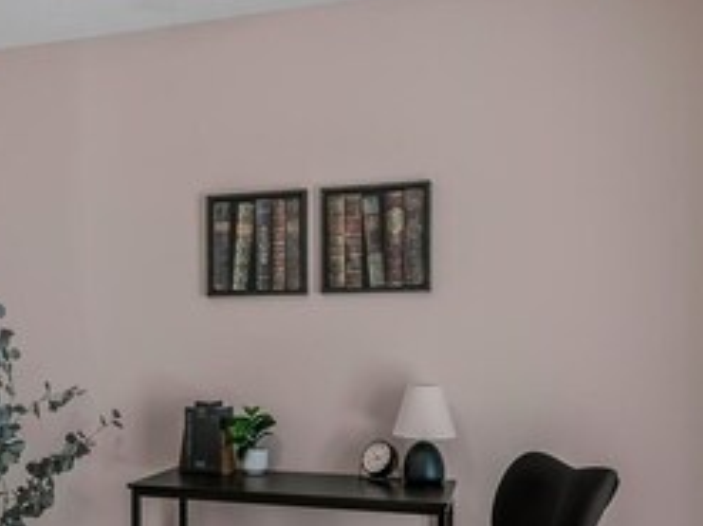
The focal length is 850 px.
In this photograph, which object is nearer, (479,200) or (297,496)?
(297,496)

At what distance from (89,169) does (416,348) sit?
4.98 feet

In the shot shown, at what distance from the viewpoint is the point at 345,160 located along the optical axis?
10.8 feet

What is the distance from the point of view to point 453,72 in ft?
10.6

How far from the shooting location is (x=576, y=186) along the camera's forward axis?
313 cm

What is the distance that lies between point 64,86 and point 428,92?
1489mm

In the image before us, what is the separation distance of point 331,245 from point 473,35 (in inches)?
34.6

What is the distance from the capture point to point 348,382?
10.4 feet

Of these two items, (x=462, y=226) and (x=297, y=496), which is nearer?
(x=297, y=496)

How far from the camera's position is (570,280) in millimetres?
3096

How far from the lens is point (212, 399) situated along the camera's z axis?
3263 millimetres

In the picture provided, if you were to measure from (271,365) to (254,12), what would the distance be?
1.36 m

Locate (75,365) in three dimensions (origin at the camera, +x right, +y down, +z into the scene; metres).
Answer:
(-1.15, 0.42, 3.36)

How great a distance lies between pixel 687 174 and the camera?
3.07 m

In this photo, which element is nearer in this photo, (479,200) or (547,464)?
(547,464)

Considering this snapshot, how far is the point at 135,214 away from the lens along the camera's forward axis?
3.40m

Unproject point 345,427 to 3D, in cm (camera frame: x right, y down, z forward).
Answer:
(-3, 62, 316)

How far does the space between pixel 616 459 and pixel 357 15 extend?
1.83 meters

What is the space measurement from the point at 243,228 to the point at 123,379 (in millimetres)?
784

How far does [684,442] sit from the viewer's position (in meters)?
2.98

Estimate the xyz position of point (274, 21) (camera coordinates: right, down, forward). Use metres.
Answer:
(-0.32, -0.91, 3.38)
